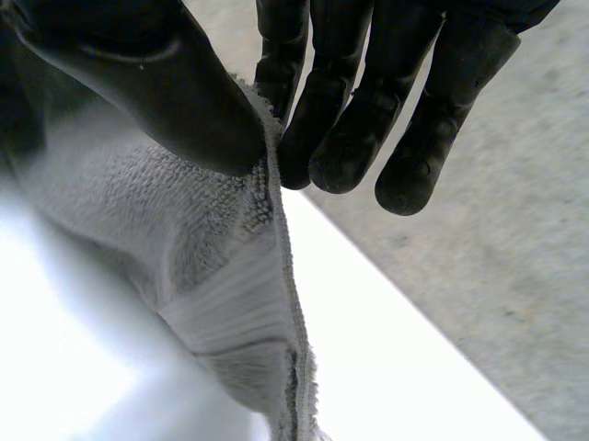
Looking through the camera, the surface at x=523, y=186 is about 54.1 centimetres away.
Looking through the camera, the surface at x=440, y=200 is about 60.8 centimetres away.
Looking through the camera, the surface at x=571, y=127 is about 50.3 centimetres away.
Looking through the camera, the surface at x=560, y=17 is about 49.8 centimetres away.
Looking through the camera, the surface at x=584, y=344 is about 52.1 centimetres away.
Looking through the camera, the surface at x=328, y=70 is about 13.1 centimetres away.
